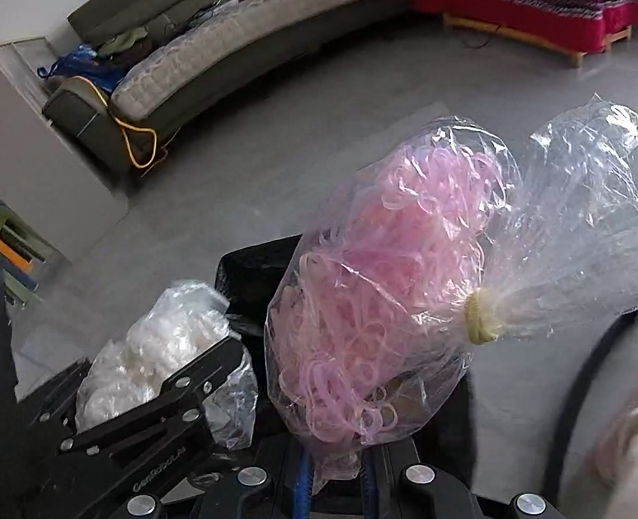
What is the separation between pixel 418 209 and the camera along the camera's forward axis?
8.5 cm

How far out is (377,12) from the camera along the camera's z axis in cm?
127.3

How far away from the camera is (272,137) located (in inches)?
45.81

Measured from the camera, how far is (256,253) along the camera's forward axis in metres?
0.51

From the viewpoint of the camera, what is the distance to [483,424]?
0.45 meters

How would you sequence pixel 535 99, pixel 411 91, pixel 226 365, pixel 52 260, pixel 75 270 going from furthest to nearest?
pixel 52 260
pixel 75 270
pixel 411 91
pixel 535 99
pixel 226 365

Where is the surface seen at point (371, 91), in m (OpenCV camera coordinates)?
(0.169, -0.583, 1.144)

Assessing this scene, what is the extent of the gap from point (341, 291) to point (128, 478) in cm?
8.7

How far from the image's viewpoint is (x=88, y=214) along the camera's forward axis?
119.1 centimetres

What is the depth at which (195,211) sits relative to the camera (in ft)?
3.53

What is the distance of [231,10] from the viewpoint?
3.587ft

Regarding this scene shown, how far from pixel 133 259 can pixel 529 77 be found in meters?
1.42

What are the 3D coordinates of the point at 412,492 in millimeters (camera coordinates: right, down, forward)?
(20, 50, 64)

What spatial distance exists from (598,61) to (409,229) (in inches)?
60.30

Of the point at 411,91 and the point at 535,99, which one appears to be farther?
the point at 411,91

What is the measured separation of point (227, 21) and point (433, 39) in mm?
827

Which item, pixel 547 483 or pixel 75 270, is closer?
pixel 547 483
